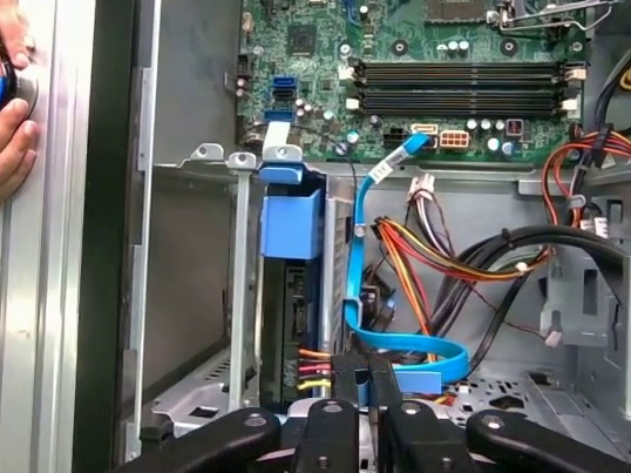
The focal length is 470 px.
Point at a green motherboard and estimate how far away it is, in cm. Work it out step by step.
Position in the image: (371, 45)
Edge pixels: (242, 30), (584, 37)
Span in pixels = √((584 - 242)² + (37 - 30)²) = 342 px
Actual span ≈ 24.3 cm
Distance from the camera = focal length · actual span / span in pixels = 470 · 24.3 / 342 = 33.4 cm
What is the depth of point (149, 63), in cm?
20.0
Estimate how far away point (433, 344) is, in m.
0.22
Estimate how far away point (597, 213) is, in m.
0.27
